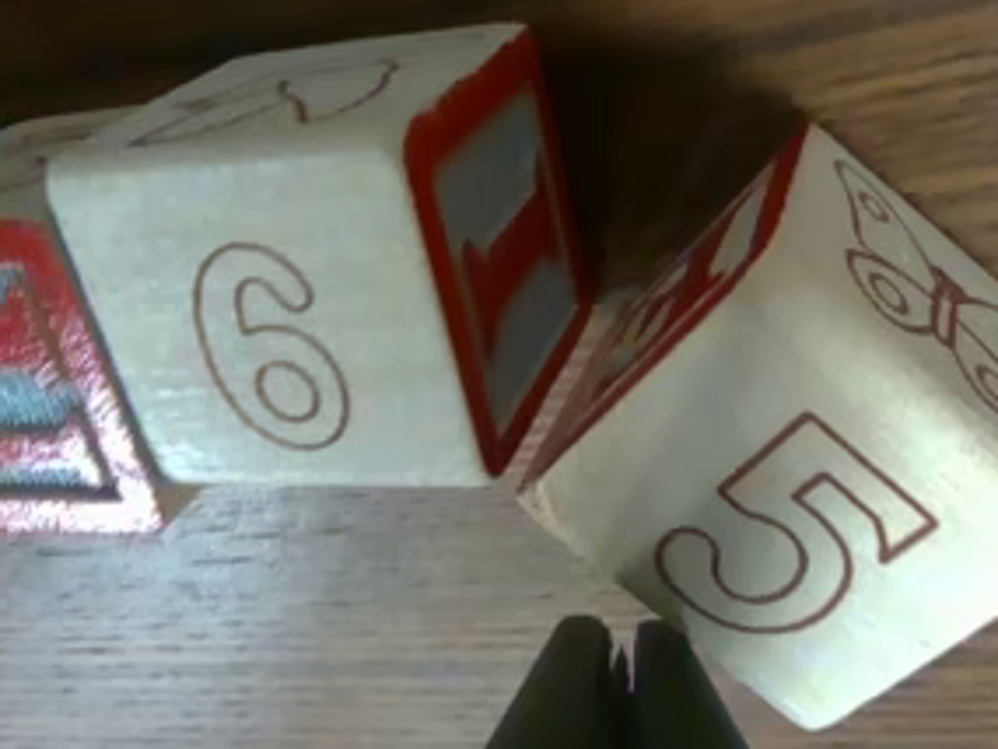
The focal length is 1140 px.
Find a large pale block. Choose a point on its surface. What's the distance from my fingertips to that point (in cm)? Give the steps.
Where the fingertips would meet: pixel (611, 676), depth ≈ 9.5 cm
Large pale block: pixel (814, 467), depth ≈ 8.1 cm
Forward = object depth - fingertip depth = 8.1 - 9.5 = -1.4 cm
Right of the fingertips ≈ 1.5 cm
Down from the fingertips ≈ -2.0 cm
Total distance = sqrt(forward^2 + right^2 + down^2) = sqrt((-1.4)^2 + 1.5^2 + (-2.0)^2) = 2.9 cm
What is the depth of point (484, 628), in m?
0.135
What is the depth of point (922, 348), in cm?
8.1
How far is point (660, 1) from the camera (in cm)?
9.7
